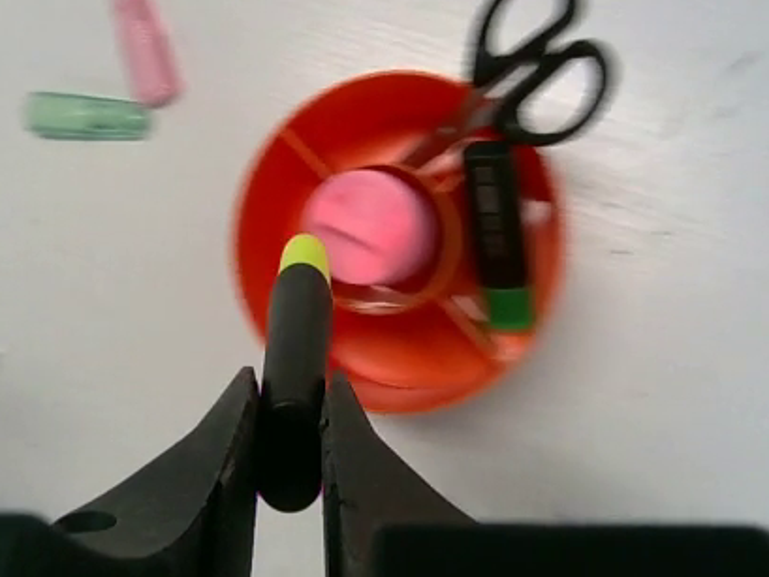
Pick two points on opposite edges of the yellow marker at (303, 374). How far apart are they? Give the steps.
Physical span ≈ 1.2 cm
Edges: (264, 371), (325, 376)
Apparent span = √((325 - 264)² + (376 - 371)²) = 61 px
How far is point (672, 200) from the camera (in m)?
0.38
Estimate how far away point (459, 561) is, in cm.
3.2
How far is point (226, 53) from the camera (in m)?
0.45
